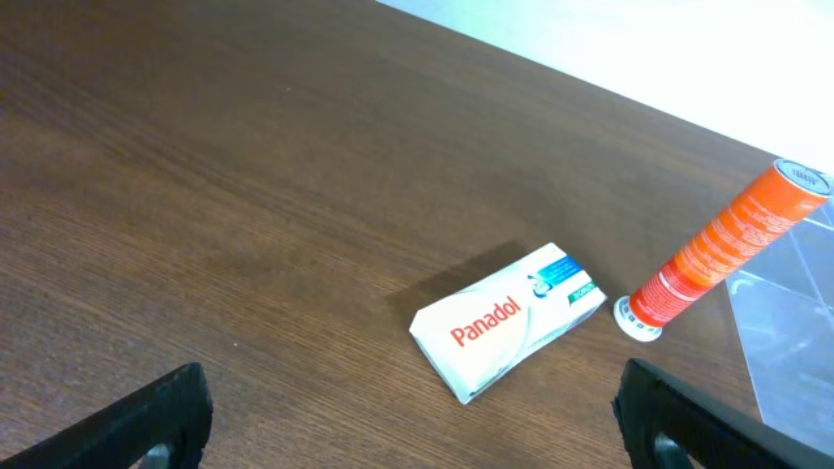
(1) If I nudge the orange tube horizontally to decrease its separation from the gripper, does it move right or left?
Solution: left
(2) Which direction, right or left, do you sweep the orange tube to get it farther from the gripper, as the camera sees it?
Solution: right
